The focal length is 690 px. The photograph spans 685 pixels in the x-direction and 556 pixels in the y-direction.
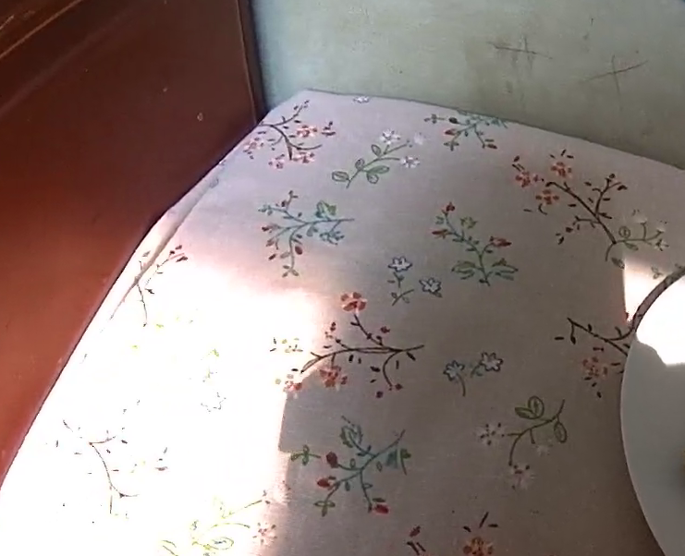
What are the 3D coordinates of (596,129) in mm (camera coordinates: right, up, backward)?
(132, 85, -350)

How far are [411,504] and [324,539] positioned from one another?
34 mm

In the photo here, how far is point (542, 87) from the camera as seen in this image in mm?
349

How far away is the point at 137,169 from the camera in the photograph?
31.8 cm

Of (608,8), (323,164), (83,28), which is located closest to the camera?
(83,28)

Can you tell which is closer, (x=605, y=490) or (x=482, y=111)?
(x=605, y=490)

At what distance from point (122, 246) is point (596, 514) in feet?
0.79

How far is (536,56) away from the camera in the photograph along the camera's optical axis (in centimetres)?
33.9

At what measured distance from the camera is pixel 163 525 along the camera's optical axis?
237 millimetres

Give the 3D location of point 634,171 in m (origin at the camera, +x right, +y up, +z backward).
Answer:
(0.147, 0.060, -0.333)

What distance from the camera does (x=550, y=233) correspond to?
316 millimetres

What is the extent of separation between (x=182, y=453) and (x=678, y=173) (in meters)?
0.28

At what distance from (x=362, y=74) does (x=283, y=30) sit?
5.5 centimetres

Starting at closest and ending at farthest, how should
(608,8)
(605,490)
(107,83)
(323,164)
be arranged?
1. (605,490)
2. (107,83)
3. (608,8)
4. (323,164)

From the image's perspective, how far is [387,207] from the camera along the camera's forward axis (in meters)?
0.34

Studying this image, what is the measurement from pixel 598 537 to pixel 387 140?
23.1cm

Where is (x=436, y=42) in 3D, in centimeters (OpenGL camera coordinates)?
(4.7, 13.0, -35.7)

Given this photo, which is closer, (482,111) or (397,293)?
(397,293)

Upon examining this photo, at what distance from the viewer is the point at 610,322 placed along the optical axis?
0.914ft

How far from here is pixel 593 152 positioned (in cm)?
34.3

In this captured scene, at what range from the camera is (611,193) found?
0.33m

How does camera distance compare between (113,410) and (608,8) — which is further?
(608,8)

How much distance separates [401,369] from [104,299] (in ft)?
0.47
